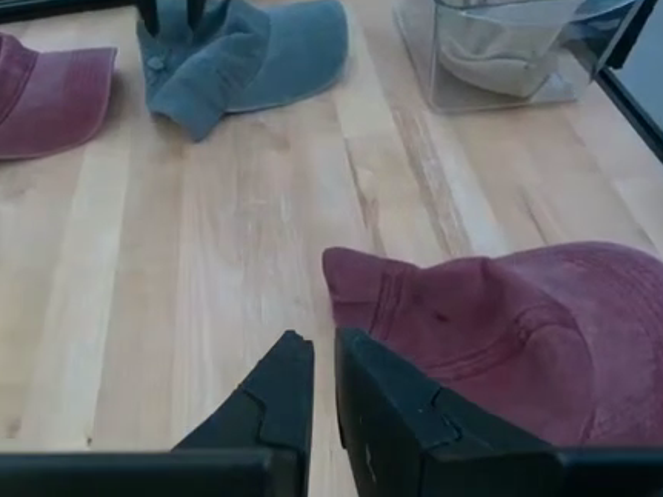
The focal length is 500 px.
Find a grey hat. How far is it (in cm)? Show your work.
Location: (259, 60)
Opposite edges: (143, 64), (338, 73)
Span in pixels = sqrt((338 - 143)^2 + (73 - 64)^2) = 195 px
Real span: about 18.4 cm
Depth = focal length * real span / span in pixels = 500 * 18.4 / 195 = 47.2 cm
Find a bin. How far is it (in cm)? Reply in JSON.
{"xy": [511, 33], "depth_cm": 36.0}
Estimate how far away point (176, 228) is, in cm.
38.6
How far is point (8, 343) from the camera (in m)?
0.34
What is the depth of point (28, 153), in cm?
45.0
